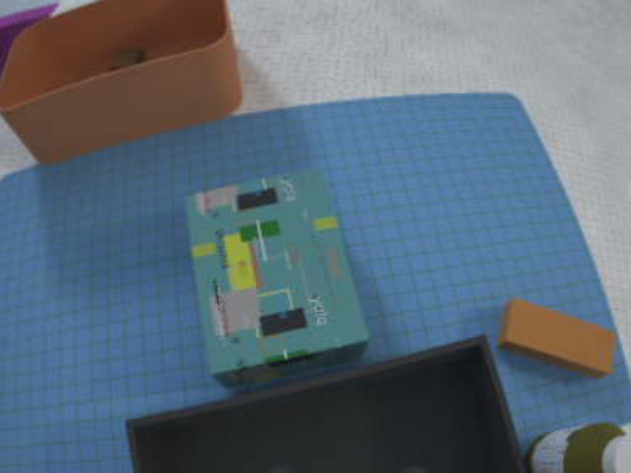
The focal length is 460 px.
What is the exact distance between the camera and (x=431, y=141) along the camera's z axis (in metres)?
0.425

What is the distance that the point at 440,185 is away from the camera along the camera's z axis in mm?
401

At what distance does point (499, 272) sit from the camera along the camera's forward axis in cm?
36.1

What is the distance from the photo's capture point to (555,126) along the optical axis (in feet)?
1.454

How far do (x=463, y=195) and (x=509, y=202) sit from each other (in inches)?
1.75

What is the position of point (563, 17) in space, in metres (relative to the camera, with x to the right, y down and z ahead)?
(0.352, -0.332, 0.552)

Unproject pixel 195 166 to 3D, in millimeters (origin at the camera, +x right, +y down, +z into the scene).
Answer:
(-109, -66, 413)

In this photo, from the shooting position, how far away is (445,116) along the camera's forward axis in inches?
17.39

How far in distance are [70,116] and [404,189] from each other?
1.027 feet

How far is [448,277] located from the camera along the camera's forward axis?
0.359m

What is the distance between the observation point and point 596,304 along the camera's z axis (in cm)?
34.7

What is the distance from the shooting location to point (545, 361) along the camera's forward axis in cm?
32.2
